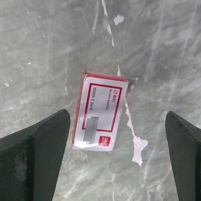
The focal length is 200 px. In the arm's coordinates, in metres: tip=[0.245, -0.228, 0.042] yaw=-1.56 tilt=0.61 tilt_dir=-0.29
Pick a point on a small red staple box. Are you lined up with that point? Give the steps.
Small red staple box: at (99, 111)
Where the gripper would land if lowered straight down: (111, 101)
Error right in the picture ≈ -0.011 m
Error up in the picture ≈ -0.008 m
Picture right, in the arm's axes = (cos(yaw), sin(yaw)) = (cos(-1.56), sin(-1.56)) = (0.011, -1.000)
Picture up, in the arm's axes = (-sin(yaw), cos(yaw)) = (1.000, 0.011)
Move = error right × picture right + error up × picture up = -0.011 × (0.011, -1.000) + (-0.008) × (1.000, 0.011) = (-0.008, 0.011) m
New position = tip + move = (0.245, -0.228) + (-0.008, 0.011) = (0.237, -0.217) m
Length of the move = √((-0.008)² + 0.011²) = 0.014 m
Lined up (within 0.02 m)? 0.014 < 0.02, so yes
